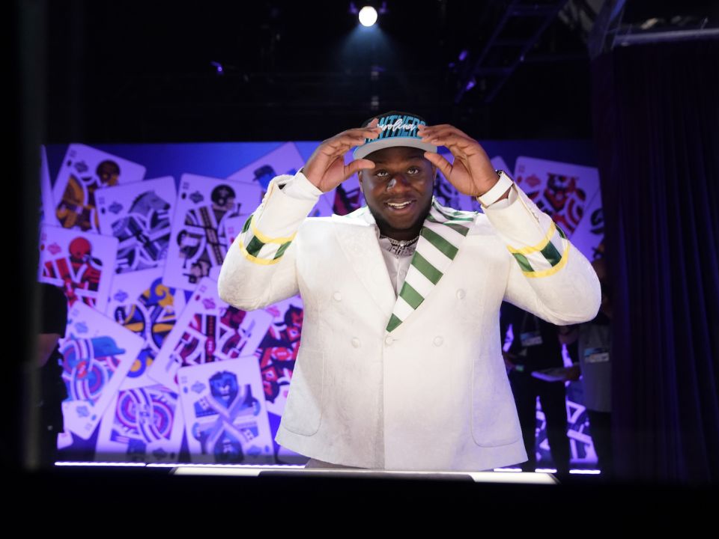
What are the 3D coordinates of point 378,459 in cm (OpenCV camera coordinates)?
(5, 49, 203)

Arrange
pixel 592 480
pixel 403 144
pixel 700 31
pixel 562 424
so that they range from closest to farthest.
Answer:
pixel 592 480 < pixel 403 144 < pixel 700 31 < pixel 562 424

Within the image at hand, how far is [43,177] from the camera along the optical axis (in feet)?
17.4

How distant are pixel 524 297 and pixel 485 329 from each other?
13 cm

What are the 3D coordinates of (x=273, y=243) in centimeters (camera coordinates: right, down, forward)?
(-21, -6, 196)

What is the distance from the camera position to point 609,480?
1.01 metres

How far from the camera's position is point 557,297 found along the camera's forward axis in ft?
6.33

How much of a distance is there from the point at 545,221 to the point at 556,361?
3.12 m

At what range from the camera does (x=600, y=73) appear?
4.03m

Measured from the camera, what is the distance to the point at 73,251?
17.5 ft

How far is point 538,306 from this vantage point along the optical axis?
204 cm

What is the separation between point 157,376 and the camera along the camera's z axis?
5271 millimetres

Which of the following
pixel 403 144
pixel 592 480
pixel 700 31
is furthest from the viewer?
pixel 700 31

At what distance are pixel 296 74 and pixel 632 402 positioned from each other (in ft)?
9.42

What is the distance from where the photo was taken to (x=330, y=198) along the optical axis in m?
5.19

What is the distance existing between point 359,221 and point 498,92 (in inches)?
134

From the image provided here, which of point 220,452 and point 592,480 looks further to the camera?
point 220,452

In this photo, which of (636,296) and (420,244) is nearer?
(420,244)

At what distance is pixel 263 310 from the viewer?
17.7ft

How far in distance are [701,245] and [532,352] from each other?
123 centimetres

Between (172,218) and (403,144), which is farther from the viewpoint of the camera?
(172,218)

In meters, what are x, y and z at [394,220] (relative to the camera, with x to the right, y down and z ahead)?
(0.09, -0.13, 2.13)

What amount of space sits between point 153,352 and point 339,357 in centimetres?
351
